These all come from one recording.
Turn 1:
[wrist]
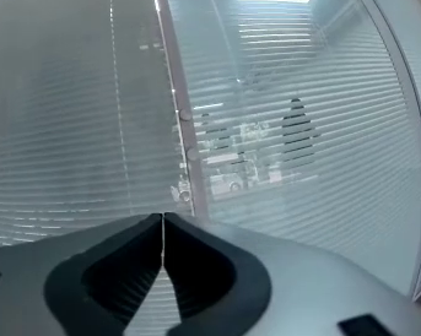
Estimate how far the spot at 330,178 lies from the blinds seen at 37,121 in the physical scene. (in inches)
About 35.2 in.

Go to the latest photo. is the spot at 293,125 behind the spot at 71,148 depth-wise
yes

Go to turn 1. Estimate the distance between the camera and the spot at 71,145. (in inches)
It's roughly 16.3 in from the lens.

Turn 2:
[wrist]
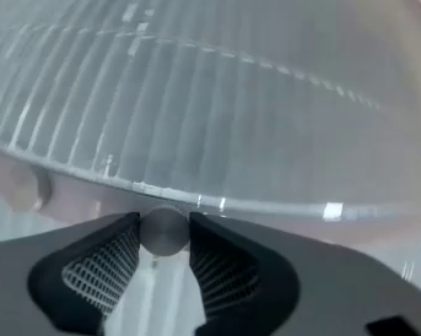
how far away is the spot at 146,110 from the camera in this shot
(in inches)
Approximately 6.0 in.

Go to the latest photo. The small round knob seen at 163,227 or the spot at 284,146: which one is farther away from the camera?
It would be the spot at 284,146.

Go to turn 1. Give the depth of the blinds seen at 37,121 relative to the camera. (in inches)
Roughly 15.1 in from the viewpoint.

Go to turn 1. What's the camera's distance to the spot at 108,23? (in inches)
It's about 16.4 in away.

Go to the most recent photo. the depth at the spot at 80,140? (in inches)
5.3 in from the camera.

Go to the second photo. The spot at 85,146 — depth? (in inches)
Depth: 5.4 in.

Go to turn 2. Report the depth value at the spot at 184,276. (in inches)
Looks like 6.2 in.

